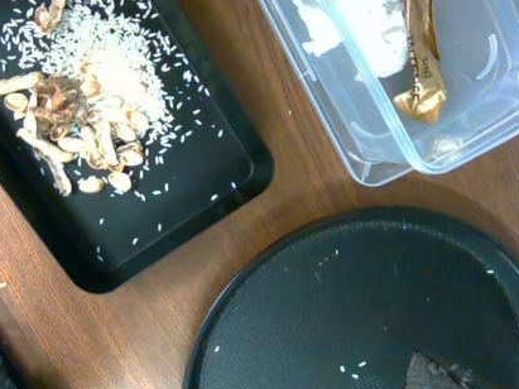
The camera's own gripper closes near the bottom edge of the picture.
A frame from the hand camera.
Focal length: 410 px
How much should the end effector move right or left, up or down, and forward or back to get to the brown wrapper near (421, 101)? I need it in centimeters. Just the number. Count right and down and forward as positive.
(17.5, -1.8, 28.2)
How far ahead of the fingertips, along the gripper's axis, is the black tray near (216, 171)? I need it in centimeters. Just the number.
27.3
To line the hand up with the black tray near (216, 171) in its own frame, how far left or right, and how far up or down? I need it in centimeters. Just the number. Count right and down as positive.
(0.5, 4.0)
